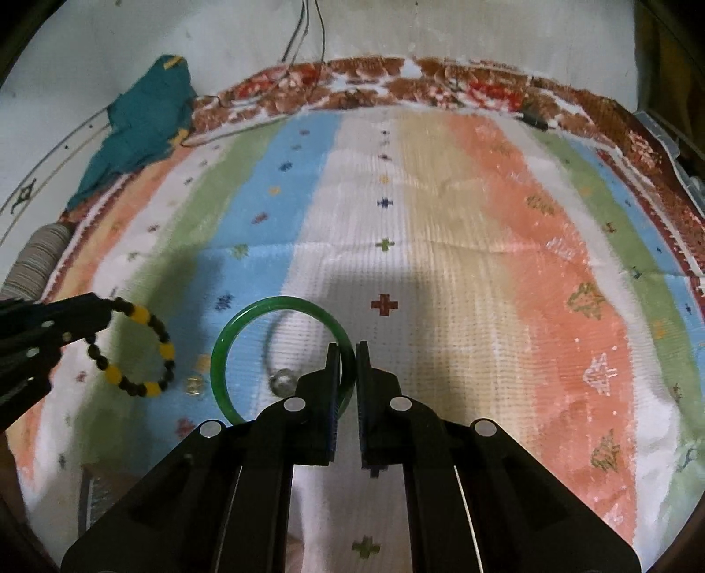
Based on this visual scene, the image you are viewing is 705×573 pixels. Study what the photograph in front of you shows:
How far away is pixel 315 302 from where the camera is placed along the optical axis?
0.696ft

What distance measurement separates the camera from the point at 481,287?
0.660 ft

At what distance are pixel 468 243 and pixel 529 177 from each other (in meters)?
0.193

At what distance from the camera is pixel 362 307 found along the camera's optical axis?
0.205m

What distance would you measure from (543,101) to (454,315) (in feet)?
2.361

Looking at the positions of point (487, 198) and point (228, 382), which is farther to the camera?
point (487, 198)

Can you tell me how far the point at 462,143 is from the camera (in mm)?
357

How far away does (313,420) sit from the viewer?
7.5 cm

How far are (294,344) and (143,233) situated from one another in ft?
1.050

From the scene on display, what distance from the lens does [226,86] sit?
67.2cm

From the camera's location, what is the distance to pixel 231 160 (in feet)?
1.315

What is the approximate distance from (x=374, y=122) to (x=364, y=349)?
45.9cm

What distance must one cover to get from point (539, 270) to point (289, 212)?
263 mm

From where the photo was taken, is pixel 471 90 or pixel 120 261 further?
pixel 471 90

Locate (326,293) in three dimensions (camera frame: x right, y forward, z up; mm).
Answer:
(-20, 216, -4)

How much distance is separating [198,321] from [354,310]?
0.466ft

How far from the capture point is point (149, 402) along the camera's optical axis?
0.169 metres

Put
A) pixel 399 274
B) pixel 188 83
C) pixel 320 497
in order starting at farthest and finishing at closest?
pixel 188 83 → pixel 399 274 → pixel 320 497

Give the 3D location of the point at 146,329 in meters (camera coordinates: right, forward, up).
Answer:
(-0.206, 0.214, -0.041)

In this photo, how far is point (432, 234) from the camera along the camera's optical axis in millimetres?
239

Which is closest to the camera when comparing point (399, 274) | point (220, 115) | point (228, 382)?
point (228, 382)

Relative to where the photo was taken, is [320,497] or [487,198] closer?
[320,497]

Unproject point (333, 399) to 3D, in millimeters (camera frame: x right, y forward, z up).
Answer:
(-6, 84, -37)
